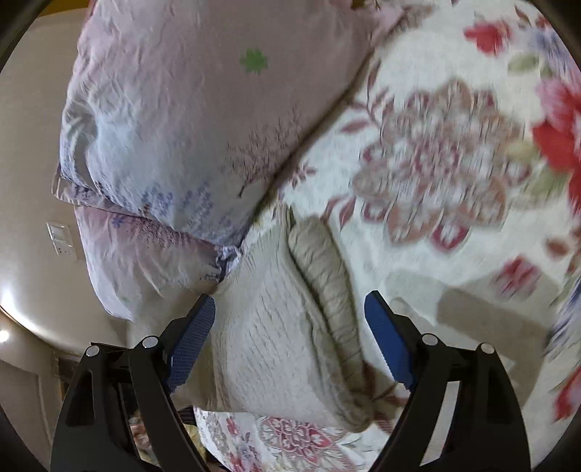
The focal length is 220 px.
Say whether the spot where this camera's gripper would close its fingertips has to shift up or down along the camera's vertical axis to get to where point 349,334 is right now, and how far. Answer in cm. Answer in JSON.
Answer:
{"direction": "down", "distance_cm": 4.0}

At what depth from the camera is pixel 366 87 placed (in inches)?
7.90

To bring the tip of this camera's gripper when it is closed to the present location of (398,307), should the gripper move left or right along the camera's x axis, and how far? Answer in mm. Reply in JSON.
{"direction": "right", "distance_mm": 80}

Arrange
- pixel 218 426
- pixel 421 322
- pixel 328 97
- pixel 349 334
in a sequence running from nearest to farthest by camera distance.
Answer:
pixel 421 322
pixel 349 334
pixel 328 97
pixel 218 426

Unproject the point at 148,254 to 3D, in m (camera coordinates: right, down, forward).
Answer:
(-0.249, 0.026, 0.347)

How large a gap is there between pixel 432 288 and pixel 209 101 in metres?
0.25

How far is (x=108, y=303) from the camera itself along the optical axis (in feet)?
1.29

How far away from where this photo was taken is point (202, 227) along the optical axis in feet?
1.07

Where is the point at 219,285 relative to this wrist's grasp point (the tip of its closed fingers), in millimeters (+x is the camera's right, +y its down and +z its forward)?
(-125, 46, 263)

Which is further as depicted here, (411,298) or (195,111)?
(195,111)

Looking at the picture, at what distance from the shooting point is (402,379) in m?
0.07

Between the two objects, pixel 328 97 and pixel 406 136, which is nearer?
pixel 406 136

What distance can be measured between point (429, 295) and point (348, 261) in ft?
0.26

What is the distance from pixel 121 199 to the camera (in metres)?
0.26

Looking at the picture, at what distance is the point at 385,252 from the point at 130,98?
284mm

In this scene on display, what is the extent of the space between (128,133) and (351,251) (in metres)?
0.27

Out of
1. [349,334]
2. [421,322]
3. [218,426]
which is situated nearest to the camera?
[421,322]

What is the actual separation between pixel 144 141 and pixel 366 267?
0.26 m

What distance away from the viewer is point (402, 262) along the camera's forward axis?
148mm

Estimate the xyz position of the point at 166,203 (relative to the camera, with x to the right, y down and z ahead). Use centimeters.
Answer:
(-16.7, -5.1, 27.5)

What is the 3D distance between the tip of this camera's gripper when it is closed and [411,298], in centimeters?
8.7

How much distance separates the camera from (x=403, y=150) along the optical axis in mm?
155

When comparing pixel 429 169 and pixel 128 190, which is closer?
pixel 429 169

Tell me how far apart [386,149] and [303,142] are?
0.14 m

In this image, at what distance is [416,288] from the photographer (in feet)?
0.44

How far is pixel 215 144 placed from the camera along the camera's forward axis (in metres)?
0.22

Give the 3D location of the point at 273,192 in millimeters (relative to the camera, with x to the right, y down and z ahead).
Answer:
(-19, -70, 319)
